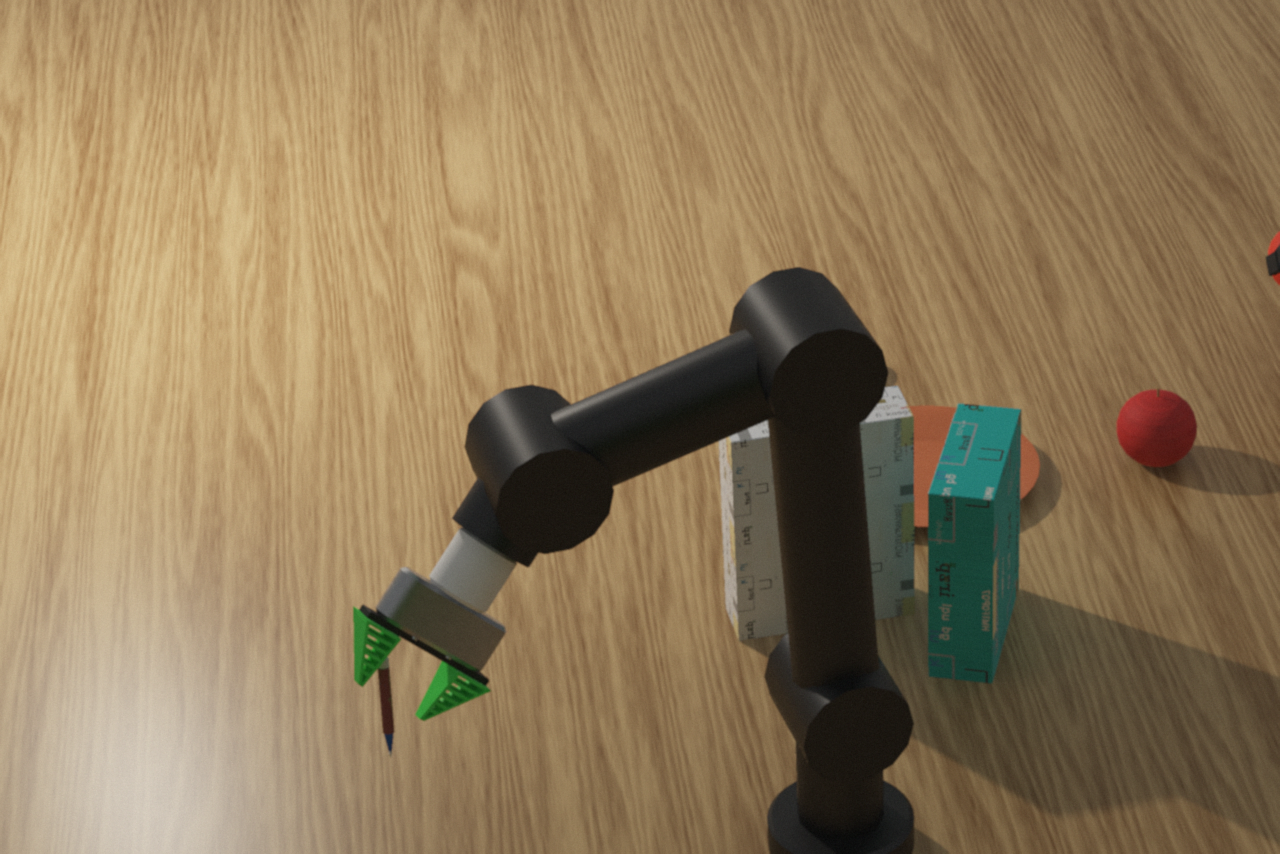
Prompt: Which is nearer to us in this shot, pixel [475, 301] or the box at [974, 542]? Answer in JSON.
Response: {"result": "box at [974, 542]"}

Prompt: Which is nearer to us in this shot, the pen at [386, 703] or pixel [501, 657]? Answer in JSON.
Response: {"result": "pen at [386, 703]"}

Prompt: Which is nearer to us in this shot, pixel [614, 553] or pixel [798, 365]? Answer in JSON.
Response: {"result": "pixel [798, 365]"}

Prompt: Which is nearer to us in this shot, pixel [903, 737] or pixel [991, 202]? Answer in JSON.
Response: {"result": "pixel [903, 737]"}

